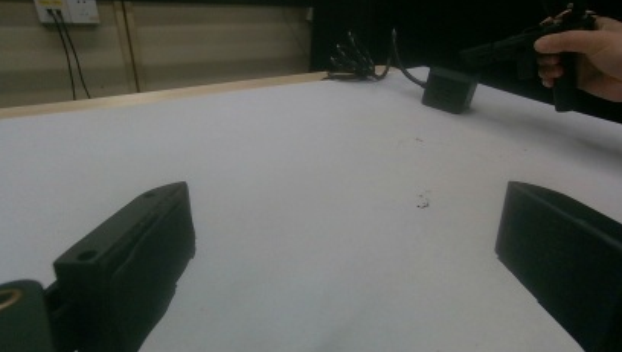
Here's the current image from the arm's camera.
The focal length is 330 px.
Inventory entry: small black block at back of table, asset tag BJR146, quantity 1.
How far from the camera would you say the point at (14,272) is?

About 7.0 inches.

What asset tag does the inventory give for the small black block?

The inventory gives its asset tag as BJR146.

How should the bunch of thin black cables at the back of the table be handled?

Lift them gently as a bundle and avoid tugging on them, so they don't tangle or pull on whatever they're attached to.

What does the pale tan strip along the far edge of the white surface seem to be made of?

Probably wood.

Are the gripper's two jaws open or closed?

The jaws are wide open, with a large gap between them.

